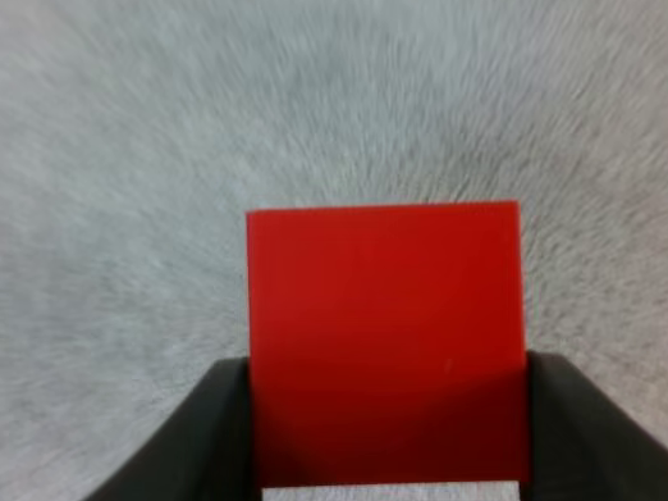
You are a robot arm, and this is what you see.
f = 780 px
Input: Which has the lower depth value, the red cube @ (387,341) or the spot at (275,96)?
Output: The red cube @ (387,341).
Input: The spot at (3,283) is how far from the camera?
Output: 26.8 cm.
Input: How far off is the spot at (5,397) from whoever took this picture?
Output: 26.3 cm.
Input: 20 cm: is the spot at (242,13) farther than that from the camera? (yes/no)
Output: Yes.
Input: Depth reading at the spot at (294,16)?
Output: 27.1 cm.
